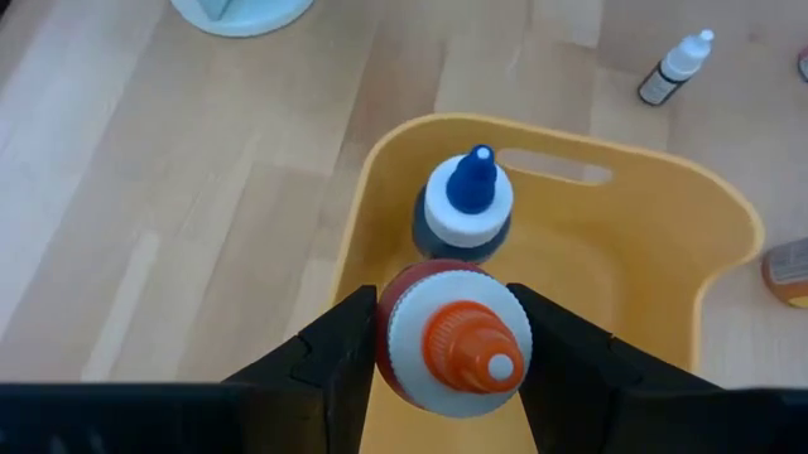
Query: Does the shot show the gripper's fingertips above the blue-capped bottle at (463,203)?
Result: No
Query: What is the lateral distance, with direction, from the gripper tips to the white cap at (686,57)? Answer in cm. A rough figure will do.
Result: Right 14 centimeters
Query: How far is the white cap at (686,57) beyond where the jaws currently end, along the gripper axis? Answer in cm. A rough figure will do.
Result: 14 centimeters
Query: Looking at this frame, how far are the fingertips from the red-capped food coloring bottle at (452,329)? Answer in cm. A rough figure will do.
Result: 4 centimeters
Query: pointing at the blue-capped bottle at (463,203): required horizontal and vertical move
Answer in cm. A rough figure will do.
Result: Right 1 centimeter; up 2 centimeters
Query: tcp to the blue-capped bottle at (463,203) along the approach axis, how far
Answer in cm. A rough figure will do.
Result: 2 centimeters
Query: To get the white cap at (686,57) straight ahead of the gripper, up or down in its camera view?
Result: Up
